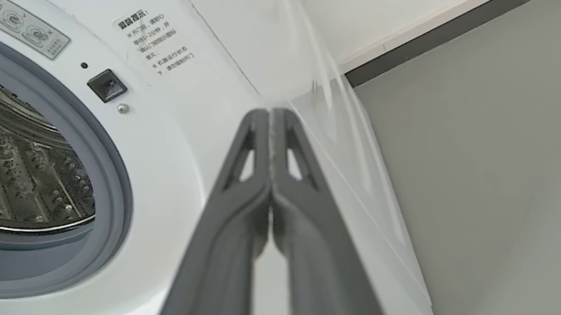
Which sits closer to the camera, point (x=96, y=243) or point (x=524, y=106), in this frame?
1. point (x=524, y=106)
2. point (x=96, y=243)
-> 2. point (x=96, y=243)
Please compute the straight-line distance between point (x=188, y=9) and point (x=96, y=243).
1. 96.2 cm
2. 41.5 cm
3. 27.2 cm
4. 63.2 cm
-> 3. 27.2 cm
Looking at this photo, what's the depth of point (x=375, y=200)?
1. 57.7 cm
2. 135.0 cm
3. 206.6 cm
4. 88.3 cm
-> 1. 57.7 cm
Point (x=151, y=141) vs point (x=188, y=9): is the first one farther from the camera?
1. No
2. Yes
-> 2. Yes
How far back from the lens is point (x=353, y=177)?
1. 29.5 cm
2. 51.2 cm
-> 2. 51.2 cm
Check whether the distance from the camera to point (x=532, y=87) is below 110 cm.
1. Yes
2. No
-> 1. Yes
